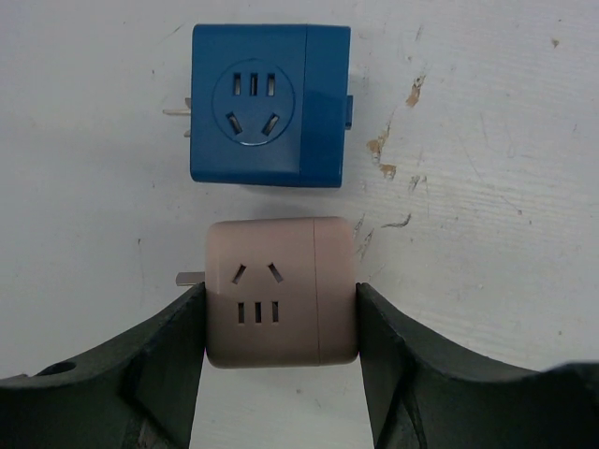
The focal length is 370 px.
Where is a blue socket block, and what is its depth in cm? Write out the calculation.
Pixel: (271, 103)
Edges: (269, 185), (273, 25)
Size in pixels = sqrt((273 - 269)**2 + (185 - 25)**2) = 160 px
Physical size ~ 5.7 cm
Distance from the camera = focal length * physical size / size in pixels = 370 * 5.7 / 160 = 13.2 cm
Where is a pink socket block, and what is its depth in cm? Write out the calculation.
Pixel: (282, 275)
Edges: (207, 294), (355, 290)
Size in pixels = sqrt((355 - 207)**2 + (294 - 290)**2) = 148 px
Physical size ~ 5.3 cm
Distance from the camera = focal length * physical size / size in pixels = 370 * 5.3 / 148 = 13.2 cm
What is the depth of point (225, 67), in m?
0.132
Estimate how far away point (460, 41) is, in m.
0.178
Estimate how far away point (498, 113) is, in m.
0.179
